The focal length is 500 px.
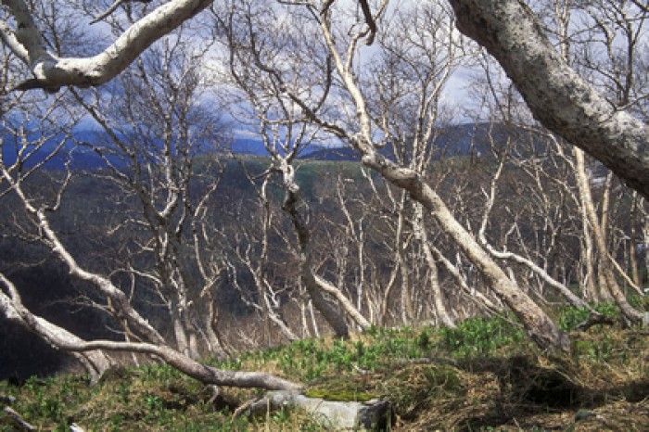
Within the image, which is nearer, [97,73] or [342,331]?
[97,73]

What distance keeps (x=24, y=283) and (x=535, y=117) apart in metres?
46.9

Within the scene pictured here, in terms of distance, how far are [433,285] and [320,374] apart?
21.3 ft

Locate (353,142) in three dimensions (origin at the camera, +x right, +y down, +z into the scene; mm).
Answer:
(344, -868, 5902)

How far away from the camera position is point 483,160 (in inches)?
745

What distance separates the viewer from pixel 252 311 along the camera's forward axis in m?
46.7

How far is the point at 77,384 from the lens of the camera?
24.4 feet

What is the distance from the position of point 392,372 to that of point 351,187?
23191 millimetres

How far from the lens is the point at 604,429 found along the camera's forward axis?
2898 mm

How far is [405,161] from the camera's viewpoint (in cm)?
1450

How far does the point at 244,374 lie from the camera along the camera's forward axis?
5047mm

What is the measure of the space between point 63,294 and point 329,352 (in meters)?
42.2

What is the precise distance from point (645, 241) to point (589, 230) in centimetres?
581

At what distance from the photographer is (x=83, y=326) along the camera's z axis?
4622 cm

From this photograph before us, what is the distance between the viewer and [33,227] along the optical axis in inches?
869

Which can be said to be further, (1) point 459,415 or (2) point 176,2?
(1) point 459,415

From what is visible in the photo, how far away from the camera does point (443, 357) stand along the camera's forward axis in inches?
201

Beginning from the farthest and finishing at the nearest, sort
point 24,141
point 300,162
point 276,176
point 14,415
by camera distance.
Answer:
point 276,176 → point 300,162 → point 24,141 → point 14,415

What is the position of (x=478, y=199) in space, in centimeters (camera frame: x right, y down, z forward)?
(852, -90, 2767)

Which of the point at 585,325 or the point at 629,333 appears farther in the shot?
the point at 585,325

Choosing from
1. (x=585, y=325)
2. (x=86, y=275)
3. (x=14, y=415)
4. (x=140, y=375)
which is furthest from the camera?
(x=86, y=275)

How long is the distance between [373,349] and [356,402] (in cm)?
277

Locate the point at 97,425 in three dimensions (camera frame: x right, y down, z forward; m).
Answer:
(-2.13, 1.98, 4.72)
